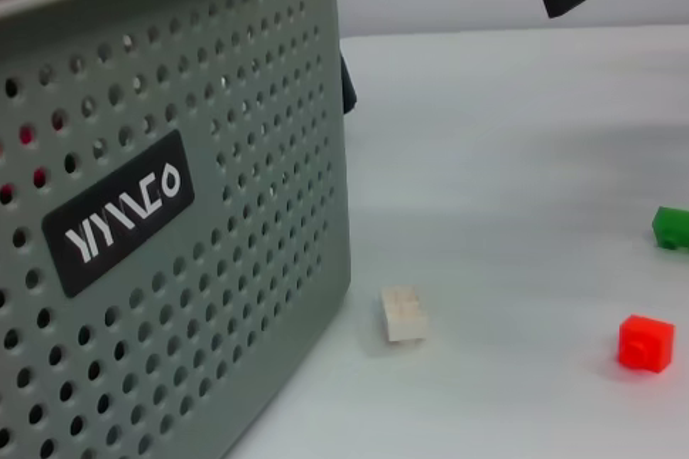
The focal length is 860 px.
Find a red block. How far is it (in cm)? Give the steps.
Location: (645, 338)
Edge pixels: (642, 368), (648, 319)
Apparent size = sqrt((648 - 642)^2 + (368 - 319)^2) = 49 px
Physical size ≈ 1.8 cm
Distance from the camera = focal length * physical size / apparent size = 860 * 1.8 / 49 = 31.6 cm
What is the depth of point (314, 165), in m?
0.325
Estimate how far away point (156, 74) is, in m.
0.233
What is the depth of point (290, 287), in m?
0.313
